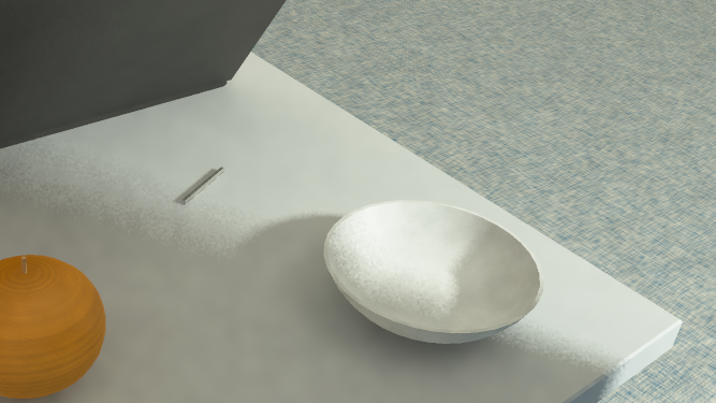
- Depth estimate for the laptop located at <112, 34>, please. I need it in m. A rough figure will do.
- 0.71 metres.
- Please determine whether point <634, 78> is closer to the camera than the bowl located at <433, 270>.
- No.
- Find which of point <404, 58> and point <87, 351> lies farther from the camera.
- Point <404, 58>.
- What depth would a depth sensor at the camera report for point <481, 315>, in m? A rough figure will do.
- 0.65 metres.
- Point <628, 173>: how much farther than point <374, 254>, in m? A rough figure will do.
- 1.57 metres.
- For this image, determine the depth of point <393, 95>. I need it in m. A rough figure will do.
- 2.46 metres.
